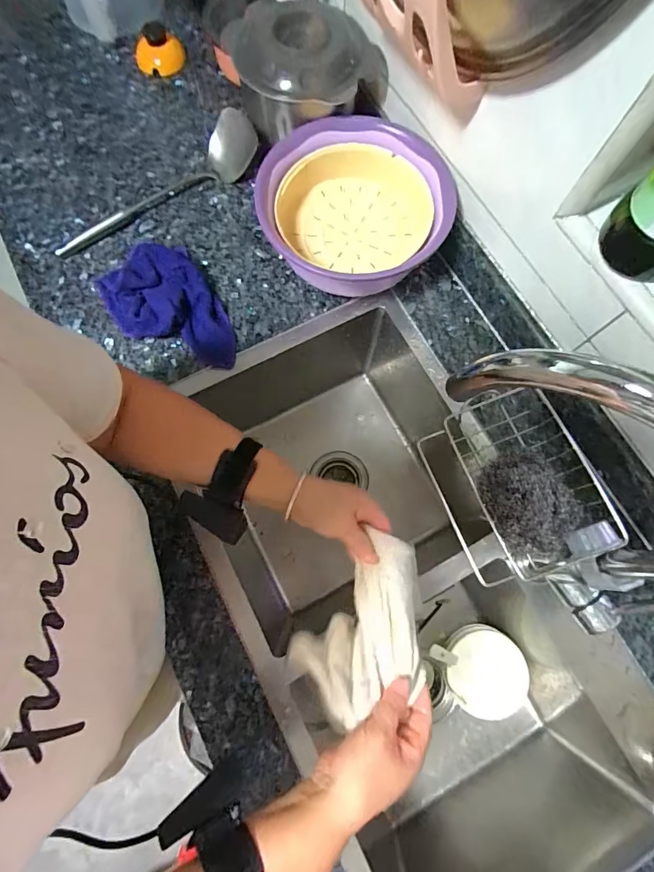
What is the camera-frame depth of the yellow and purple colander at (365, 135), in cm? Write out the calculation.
Opposite edges: (254, 205), (457, 205)
Real size parallel to the image plane ≈ 29.8 cm
Apparent size = 457 − 254 = 203 px
Focal length ≈ 410 px
Distance = focal length × real size ÷ apparent size = 410 × 29.8 ÷ 203 = 60.2 cm
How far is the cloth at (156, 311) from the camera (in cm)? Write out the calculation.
Opposite edges: (131, 251), (231, 367)
Real size parallel to the image plane ≈ 22.2 cm
Apparent size = √((231 − 131)² + (367 − 251)²) = 153 px
Distance = focal length × real size ÷ apparent size = 410 × 22.2 ÷ 153 = 59.5 cm
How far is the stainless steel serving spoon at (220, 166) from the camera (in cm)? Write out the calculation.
Opposite edges: (66, 258), (242, 110)
Real size parallel to the image plane ≈ 36.0 cm
Apparent size = √((242 − 66)² + (258 − 110)²) = 230 px
Distance = focal length × real size ÷ apparent size = 410 × 36.0 ÷ 230 = 64.2 cm
